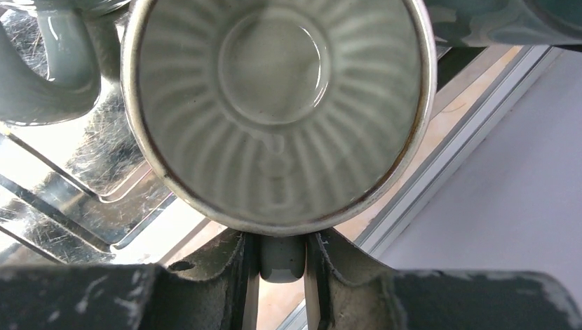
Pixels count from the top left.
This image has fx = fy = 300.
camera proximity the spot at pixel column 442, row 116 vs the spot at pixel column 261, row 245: spot at pixel column 261, row 245
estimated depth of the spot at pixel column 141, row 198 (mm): 163
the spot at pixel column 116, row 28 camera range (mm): 136
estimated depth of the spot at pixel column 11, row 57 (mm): 74
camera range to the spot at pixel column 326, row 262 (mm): 78
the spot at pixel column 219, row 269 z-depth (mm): 69
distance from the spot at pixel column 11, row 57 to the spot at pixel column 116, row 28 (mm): 73
